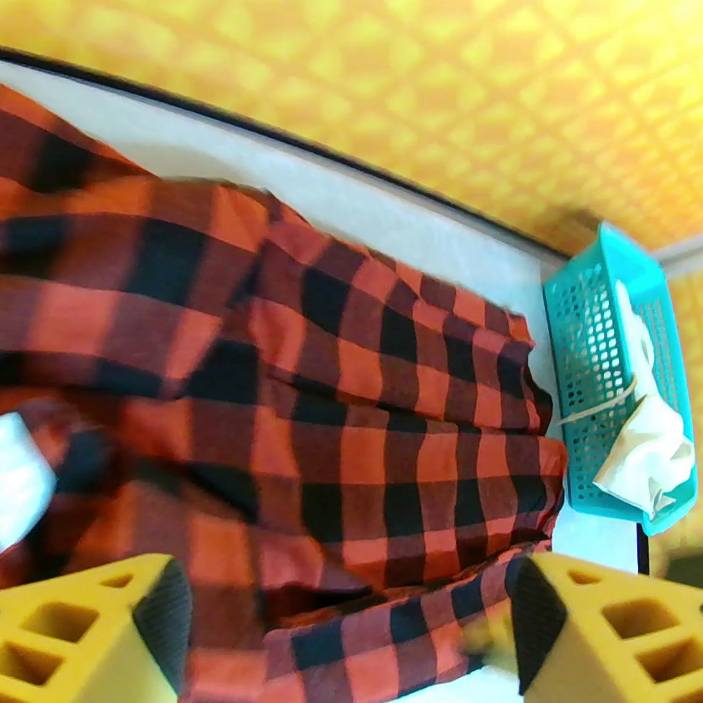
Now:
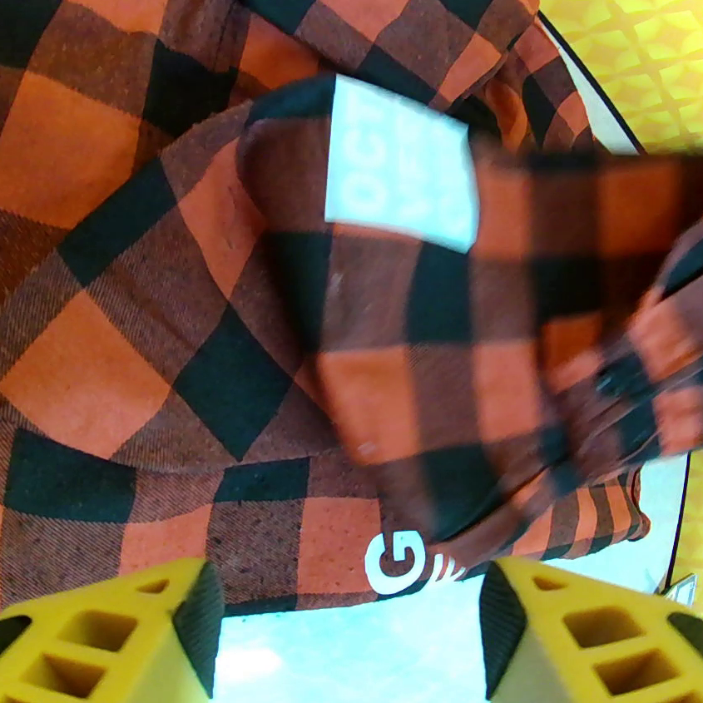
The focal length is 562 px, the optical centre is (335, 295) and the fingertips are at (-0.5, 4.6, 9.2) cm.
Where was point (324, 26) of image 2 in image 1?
[48, 364]
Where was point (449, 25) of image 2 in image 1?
[155, 314]
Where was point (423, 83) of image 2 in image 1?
[150, 374]
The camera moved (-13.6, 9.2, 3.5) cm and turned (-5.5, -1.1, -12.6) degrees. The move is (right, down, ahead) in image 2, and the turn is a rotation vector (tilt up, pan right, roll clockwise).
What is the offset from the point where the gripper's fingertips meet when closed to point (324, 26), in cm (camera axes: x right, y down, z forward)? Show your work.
In image 1: (48, 364)
Lens distortion: too large to triangulate
Depth by eye ≈ 21.4 cm
Right of the camera ≈ -0.5 cm
Down from the camera ≈ -11.3 cm
Offset = (right, down, depth) − fingertips = (-0.5, -11.3, 21.4) − (-0.5, 4.6, 9.2) = (0.0, -15.9, 12.2) cm
Between the fingers? no
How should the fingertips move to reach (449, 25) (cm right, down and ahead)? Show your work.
In image 1: (155, 314)
Lens distortion: too large to triangulate
Depth by eye ≈ 23.6 cm
Right of the camera ≈ 5.4 cm
Down from the camera ≈ -12.7 cm
Offset = (right, down, depth) − fingertips = (5.4, -12.7, 23.6) − (-0.5, 4.6, 9.2) = (5.9, -17.3, 14.4) cm
Between the fingers? no
